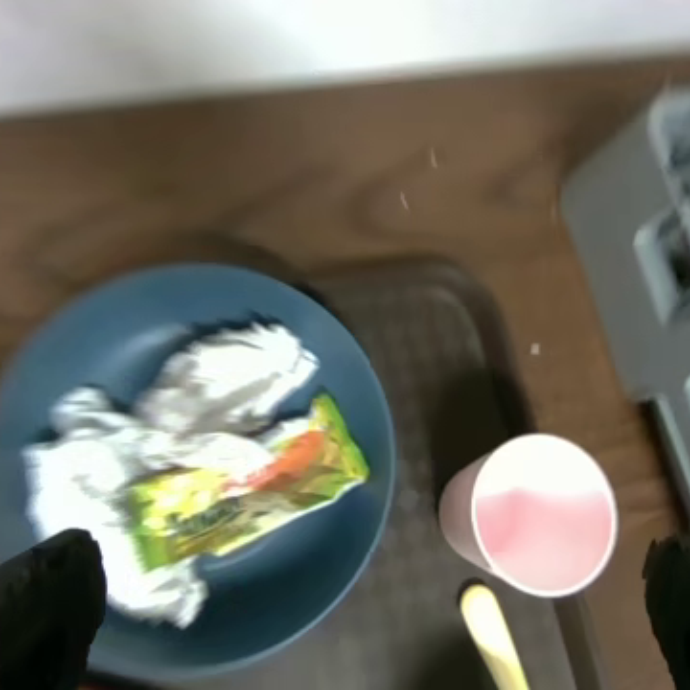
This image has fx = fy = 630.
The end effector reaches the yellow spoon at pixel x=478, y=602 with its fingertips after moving 60 mm right, 219 mm down and 186 mm forward.
